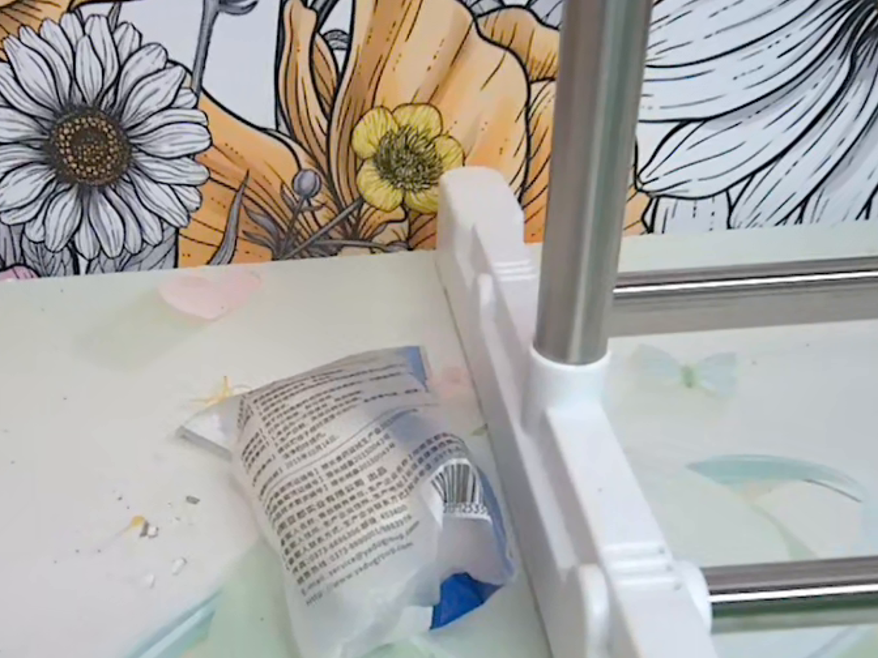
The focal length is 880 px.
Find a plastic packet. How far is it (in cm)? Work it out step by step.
Position in the image: (371, 495)
Opposite edges: (270, 545), (466, 445)
Apparent size = sqrt((466 - 270)^2 + (545 - 445)^2) = 220 px
True size: about 6.6 cm
Distance = focal length * true size / apparent size = 880 * 6.6 / 220 = 26.4 cm
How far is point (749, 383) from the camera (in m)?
0.365
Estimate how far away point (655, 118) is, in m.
0.467
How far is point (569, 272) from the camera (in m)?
0.256
